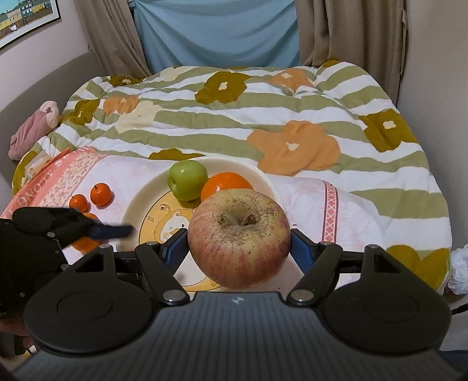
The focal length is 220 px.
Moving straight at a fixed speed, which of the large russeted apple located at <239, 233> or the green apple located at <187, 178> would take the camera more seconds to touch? the green apple
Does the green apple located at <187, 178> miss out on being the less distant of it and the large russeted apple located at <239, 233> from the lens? yes
